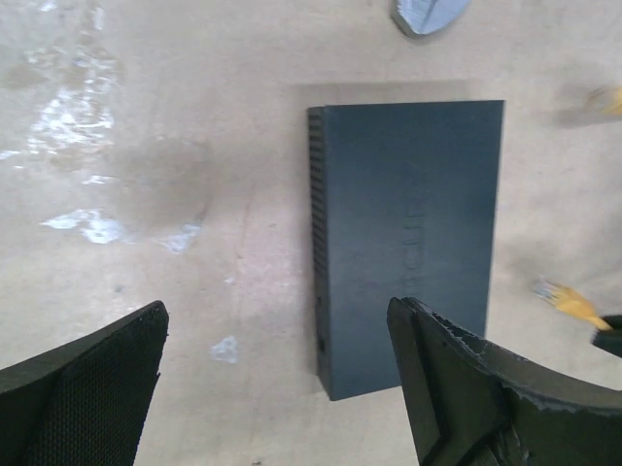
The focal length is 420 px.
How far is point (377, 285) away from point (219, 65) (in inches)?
5.29

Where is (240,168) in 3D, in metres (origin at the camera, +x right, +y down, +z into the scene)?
(-0.036, -0.032, 0.210)

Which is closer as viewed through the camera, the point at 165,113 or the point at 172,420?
the point at 165,113

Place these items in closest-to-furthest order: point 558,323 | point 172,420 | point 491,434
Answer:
point 491,434, point 172,420, point 558,323

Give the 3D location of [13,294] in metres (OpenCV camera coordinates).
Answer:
(-0.141, 0.029, 0.194)

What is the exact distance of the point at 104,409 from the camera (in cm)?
9.3

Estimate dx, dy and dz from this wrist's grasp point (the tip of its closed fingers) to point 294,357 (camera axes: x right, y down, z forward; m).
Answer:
(0.000, 0.048, 0.099)

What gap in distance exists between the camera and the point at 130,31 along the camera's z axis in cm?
18.2

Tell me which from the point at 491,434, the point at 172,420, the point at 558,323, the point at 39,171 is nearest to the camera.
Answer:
the point at 491,434

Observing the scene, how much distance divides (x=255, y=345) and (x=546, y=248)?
0.203 m

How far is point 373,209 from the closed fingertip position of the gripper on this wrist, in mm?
82

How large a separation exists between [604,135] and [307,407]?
26.0cm

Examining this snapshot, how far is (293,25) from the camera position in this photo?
20.1 cm

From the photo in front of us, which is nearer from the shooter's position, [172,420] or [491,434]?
[491,434]

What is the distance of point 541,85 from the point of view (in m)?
0.248

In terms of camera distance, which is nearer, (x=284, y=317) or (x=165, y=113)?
(x=165, y=113)

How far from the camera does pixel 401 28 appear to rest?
0.707 ft

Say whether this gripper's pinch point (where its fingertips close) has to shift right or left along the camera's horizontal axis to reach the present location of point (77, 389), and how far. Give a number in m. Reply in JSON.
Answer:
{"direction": "left", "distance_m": 0.037}

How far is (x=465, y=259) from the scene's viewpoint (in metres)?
0.232

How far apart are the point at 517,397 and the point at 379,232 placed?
0.479 feet

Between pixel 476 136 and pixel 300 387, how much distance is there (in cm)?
17.5

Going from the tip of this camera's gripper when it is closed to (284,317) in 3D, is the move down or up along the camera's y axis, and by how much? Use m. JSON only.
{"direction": "down", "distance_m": 0.023}

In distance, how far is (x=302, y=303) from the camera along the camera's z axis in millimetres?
239

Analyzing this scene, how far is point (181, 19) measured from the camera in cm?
18.6

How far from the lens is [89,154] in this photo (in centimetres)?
18.9

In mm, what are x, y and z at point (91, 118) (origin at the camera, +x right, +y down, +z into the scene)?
(-98, -51, 186)

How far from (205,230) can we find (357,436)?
17.2 cm
